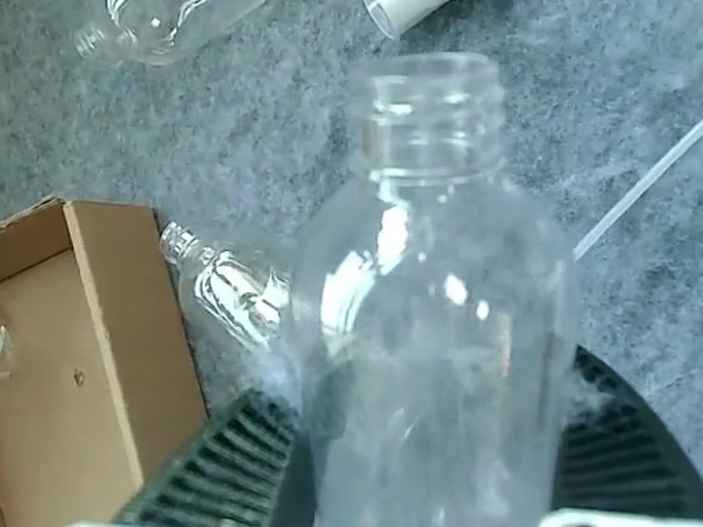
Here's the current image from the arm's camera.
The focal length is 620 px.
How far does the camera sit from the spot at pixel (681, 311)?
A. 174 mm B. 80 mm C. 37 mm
A.
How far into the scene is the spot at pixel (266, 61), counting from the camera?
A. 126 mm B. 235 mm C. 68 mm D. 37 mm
B.
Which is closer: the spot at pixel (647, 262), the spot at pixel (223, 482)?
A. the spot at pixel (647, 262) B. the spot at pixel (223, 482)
B.
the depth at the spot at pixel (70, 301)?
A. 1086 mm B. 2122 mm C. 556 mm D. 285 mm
D.
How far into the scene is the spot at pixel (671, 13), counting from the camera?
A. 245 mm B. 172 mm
B.
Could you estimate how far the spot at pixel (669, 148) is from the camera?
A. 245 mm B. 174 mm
B.
